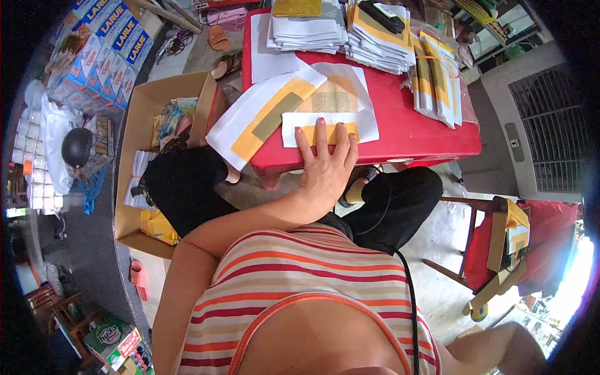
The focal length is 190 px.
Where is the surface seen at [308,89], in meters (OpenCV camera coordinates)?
(0.012, -0.189, 0.316)

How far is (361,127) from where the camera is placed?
331 mm

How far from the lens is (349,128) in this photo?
1.087 ft

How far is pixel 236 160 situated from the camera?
309 mm

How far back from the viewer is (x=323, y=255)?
20.1cm

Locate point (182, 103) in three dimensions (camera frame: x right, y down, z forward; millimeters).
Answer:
(-583, -438, 732)

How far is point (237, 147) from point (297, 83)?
0.523 feet

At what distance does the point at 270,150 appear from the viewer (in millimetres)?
324

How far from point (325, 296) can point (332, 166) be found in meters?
0.197

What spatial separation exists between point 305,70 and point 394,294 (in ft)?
1.274

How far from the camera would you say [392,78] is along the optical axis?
1.101 feet

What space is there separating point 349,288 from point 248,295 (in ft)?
0.328

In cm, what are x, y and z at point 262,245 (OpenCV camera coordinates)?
(-4.2, 5.5, 19.4)

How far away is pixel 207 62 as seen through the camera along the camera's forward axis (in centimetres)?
76.2

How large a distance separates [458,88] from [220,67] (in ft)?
3.229

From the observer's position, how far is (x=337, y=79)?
324mm

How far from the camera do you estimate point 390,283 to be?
0.612 feet
